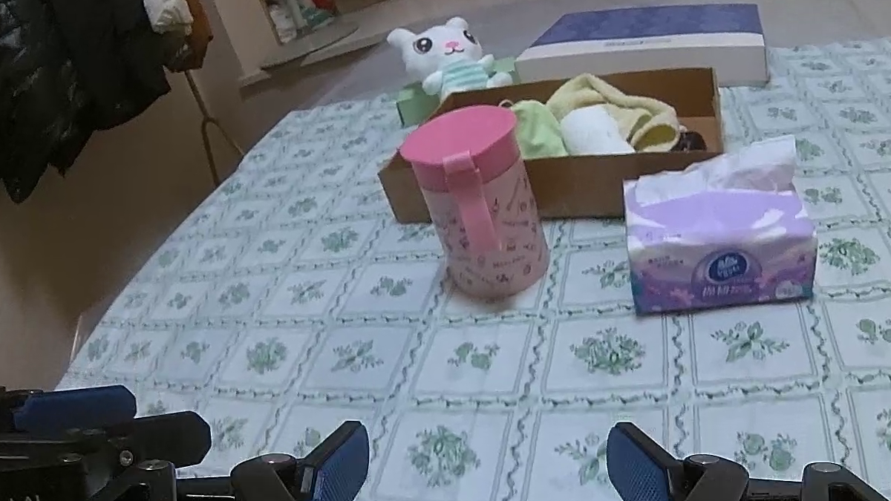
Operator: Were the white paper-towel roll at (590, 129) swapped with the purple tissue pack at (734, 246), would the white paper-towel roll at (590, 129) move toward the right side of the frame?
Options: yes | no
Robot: yes
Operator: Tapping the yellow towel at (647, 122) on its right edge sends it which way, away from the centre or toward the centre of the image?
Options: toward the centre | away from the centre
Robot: toward the centre
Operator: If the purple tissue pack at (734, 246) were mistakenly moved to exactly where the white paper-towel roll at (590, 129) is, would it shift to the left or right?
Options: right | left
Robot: left
